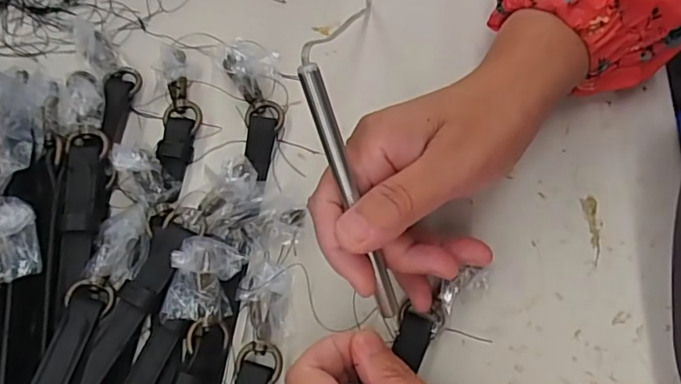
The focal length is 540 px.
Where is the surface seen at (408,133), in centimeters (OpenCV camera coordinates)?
(2.9, -2.5, 23.4)

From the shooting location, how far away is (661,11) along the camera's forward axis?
0.268 metres

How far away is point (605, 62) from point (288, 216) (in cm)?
18.3

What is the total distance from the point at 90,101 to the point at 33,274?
0.099 m

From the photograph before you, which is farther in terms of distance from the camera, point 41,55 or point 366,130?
point 41,55

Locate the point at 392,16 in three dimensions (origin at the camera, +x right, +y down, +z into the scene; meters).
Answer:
(0.034, -0.115, 0.353)

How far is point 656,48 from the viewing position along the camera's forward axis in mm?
284

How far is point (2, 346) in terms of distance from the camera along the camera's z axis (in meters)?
0.260

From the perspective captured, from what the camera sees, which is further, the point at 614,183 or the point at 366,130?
the point at 614,183

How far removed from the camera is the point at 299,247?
29.8 cm

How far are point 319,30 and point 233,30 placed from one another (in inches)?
2.20

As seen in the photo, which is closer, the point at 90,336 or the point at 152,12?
the point at 90,336

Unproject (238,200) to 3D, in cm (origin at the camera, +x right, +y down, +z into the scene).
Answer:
(-5.5, 0.4, 29.3)

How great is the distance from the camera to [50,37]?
0.357 m

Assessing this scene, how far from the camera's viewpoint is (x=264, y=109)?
325 millimetres

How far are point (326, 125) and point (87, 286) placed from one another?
155 millimetres

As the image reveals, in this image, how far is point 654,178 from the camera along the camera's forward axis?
300 millimetres

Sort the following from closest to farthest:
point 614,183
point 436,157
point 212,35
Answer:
point 436,157 → point 614,183 → point 212,35

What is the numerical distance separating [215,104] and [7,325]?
159 mm

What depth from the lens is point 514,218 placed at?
0.976 ft

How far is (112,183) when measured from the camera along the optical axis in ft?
1.032

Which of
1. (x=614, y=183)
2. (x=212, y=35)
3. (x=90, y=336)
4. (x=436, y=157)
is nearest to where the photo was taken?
(x=436, y=157)

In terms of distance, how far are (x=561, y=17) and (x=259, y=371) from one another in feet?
0.754
